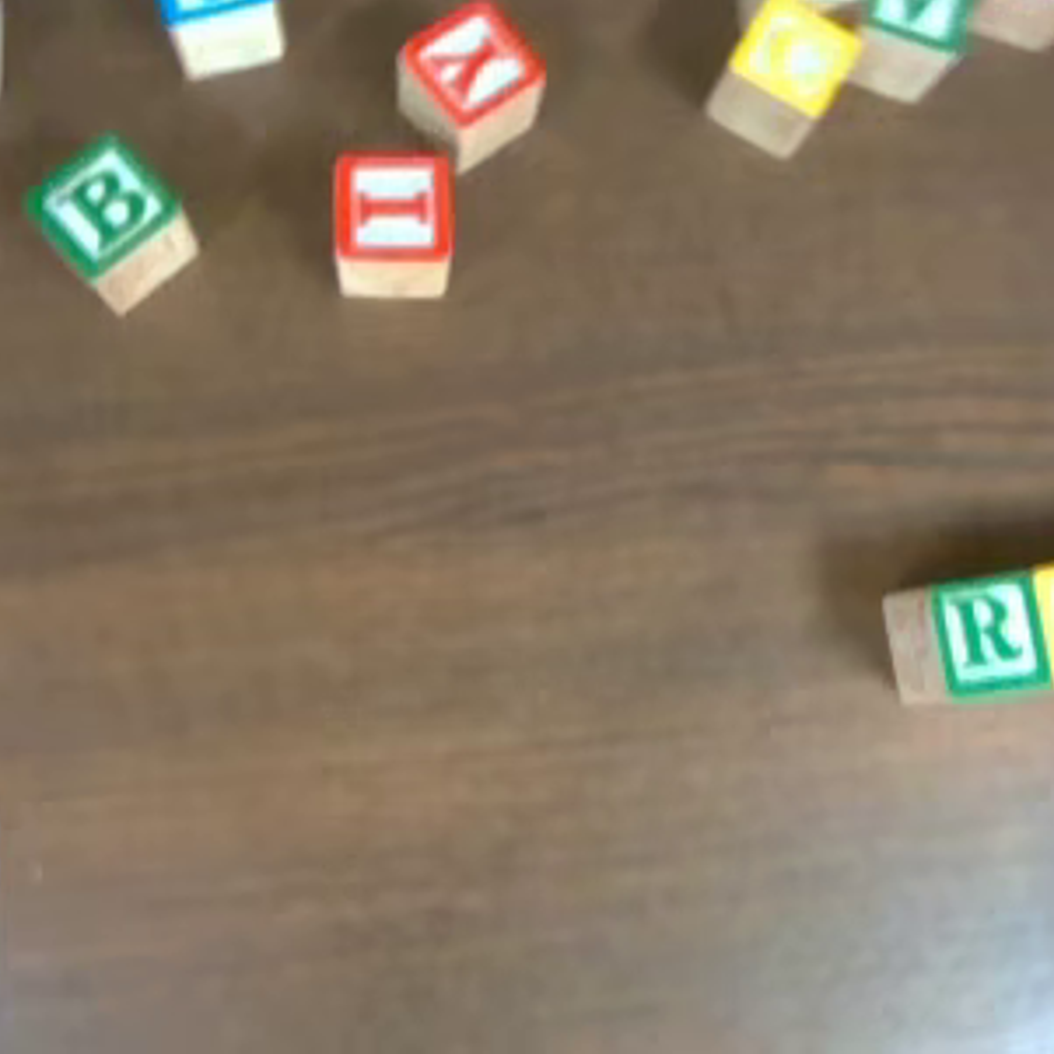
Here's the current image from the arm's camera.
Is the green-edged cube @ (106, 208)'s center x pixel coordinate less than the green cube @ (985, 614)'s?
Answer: yes
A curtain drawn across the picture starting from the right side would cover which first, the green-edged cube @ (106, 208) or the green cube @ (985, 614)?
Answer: the green cube
